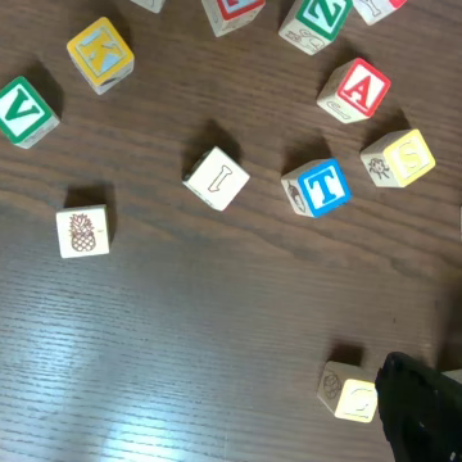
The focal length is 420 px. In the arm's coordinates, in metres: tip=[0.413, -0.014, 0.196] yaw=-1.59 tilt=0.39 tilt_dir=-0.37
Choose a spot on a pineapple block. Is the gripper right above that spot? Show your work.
Pineapple block: pixel (81, 231)
Going straight down, the gripper lands at: (132, 253)
Error right in the picture ≈ -0.033 m
Error up in the picture ≈ 0.018 m
Picture right, in the arm's axes = (cos(yaw), sin(yaw)) = (cos(-1.59), sin(-1.59)) = (-0.019, -1.000)
Picture up, in the arm's axes = (-sin(yaw), cos(yaw)) = (1.000, -0.019)
Move = error right * picture right + error up * picture up = -0.033 * (-0.019, -1.000) + 0.018 * (1.000, -0.019) = (0.019, 0.033) m
New position = tip + move = (0.413, -0.014) + (0.019, 0.033) = (0.432, 0.019) m
Length of the move = sqrt(0.019^2 + 0.033^2) = 0.038 m
Lined up (within 0.02 m)? 0.038 >= 0.02, so no
